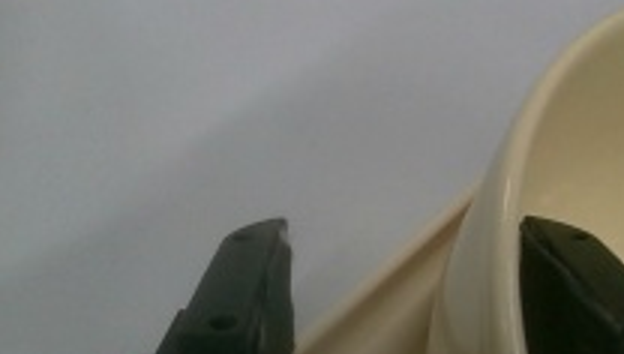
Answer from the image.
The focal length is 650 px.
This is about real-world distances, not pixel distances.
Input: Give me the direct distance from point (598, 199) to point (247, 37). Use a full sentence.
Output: The vector from point (598, 199) to point (247, 37) has a length of 8.8 cm.
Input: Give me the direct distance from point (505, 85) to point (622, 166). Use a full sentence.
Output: The vector from point (505, 85) to point (622, 166) has a length of 6.2 cm.
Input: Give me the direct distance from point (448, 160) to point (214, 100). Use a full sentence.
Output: The vector from point (448, 160) to point (214, 100) has a length of 5.7 cm.
